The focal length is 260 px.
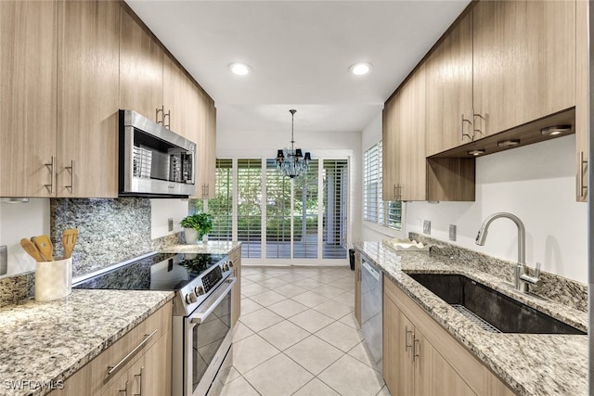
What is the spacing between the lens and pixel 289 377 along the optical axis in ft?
6.63

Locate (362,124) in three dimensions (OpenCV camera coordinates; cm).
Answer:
(117, -131, 471)

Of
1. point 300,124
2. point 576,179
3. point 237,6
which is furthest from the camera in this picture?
point 300,124

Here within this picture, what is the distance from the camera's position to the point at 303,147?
203 inches

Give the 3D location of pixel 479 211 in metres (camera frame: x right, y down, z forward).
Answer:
(1.28, 0.10, 1.85)

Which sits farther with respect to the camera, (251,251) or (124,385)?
(251,251)

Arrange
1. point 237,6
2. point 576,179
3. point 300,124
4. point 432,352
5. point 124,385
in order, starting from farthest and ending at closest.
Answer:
point 300,124, point 237,6, point 432,352, point 124,385, point 576,179

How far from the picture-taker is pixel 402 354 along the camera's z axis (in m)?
1.56

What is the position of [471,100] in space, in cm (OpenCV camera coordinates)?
(92, -52, 139)

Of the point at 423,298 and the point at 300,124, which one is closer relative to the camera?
the point at 423,298

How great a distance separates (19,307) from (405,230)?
3.13 meters

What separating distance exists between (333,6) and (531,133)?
117cm

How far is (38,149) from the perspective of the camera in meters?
0.98

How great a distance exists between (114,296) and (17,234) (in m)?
0.52

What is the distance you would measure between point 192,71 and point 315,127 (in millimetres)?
2951

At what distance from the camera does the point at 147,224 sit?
225 centimetres

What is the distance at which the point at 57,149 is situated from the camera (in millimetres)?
1063

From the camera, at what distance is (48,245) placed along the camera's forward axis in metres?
1.21

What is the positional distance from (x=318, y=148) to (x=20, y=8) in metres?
4.47

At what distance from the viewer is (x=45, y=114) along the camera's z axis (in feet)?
3.33

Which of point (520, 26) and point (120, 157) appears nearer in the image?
point (520, 26)

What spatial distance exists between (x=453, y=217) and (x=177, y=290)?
207 cm

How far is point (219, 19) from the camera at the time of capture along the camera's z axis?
1.54 m
